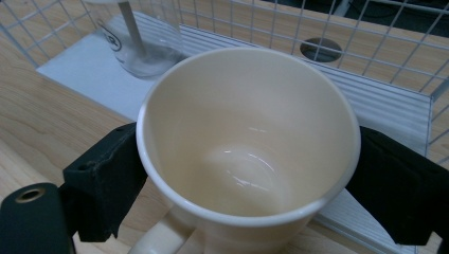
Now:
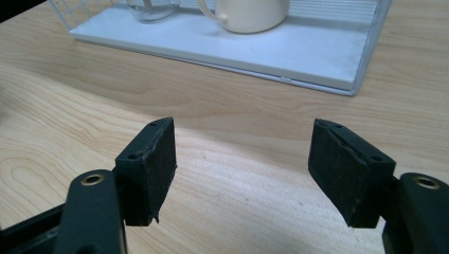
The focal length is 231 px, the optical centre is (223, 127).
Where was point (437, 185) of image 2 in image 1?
on the gripper
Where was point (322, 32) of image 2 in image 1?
hidden
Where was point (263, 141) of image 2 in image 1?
out of view
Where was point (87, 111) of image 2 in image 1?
hidden
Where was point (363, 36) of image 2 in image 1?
hidden
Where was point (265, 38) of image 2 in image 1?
hidden
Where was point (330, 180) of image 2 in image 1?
on the gripper
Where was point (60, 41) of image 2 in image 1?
[26, 76]
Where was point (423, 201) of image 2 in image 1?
on the gripper
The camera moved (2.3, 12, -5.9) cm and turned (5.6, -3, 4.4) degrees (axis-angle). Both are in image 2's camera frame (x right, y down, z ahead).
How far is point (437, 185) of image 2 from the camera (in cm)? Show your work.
In image 1: it moves with the camera, so can't triangulate
Estimated depth ≈ 6.5 cm
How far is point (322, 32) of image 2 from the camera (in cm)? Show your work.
In image 1: hidden, so can't triangulate
Estimated depth ≈ 23.2 cm
